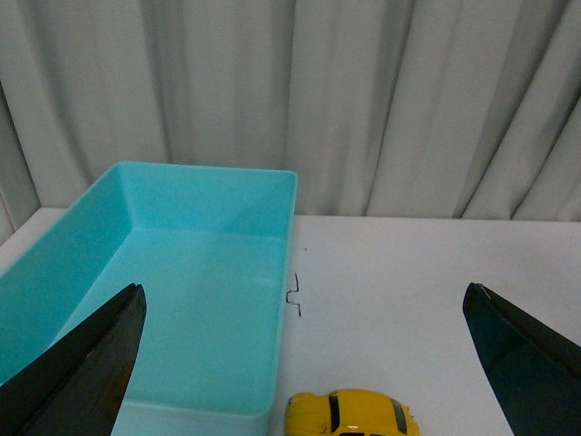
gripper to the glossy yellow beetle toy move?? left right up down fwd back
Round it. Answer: 6 cm right, 22 cm down, 10 cm forward.
